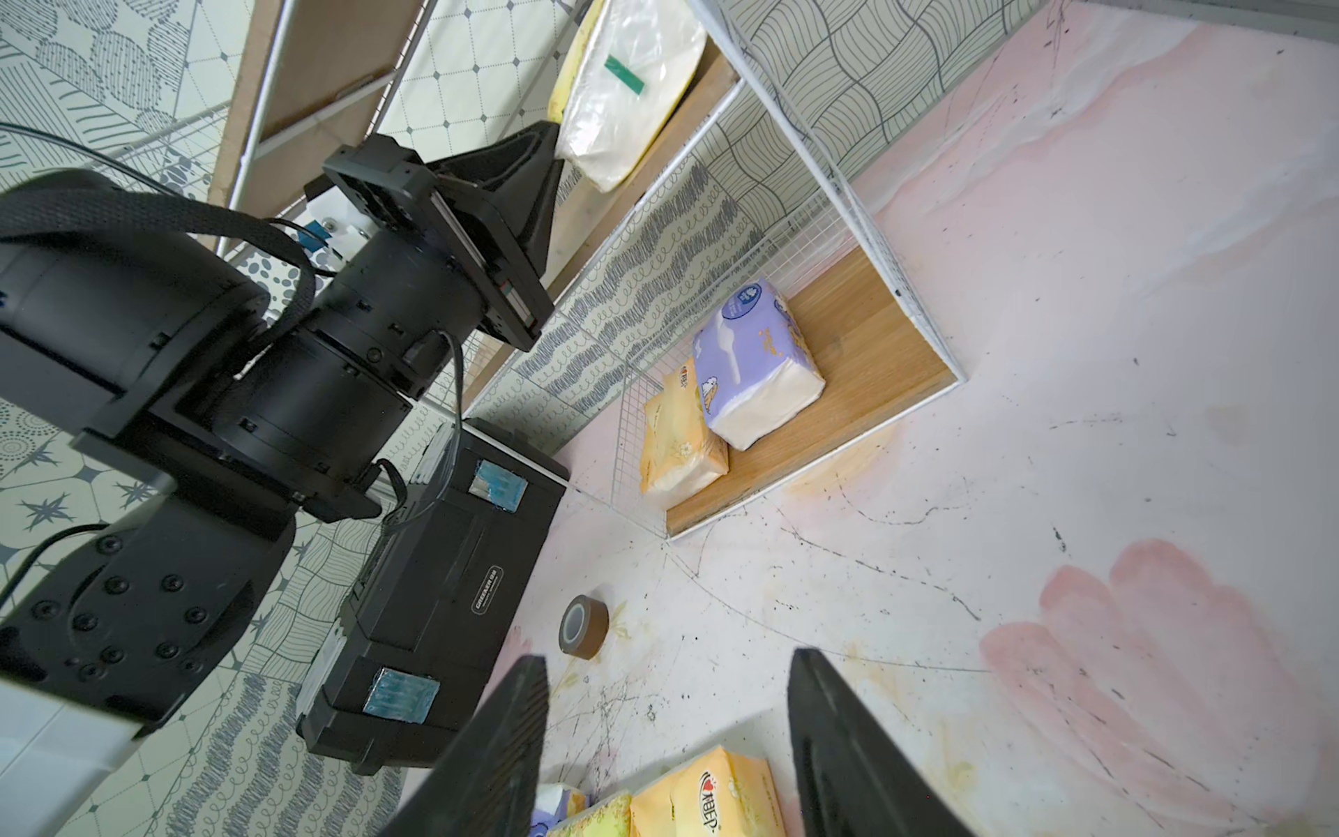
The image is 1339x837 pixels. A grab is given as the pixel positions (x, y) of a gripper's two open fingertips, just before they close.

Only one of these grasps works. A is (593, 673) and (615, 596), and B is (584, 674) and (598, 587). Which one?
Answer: B

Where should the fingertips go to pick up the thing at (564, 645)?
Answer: [[575, 669], [600, 591]]

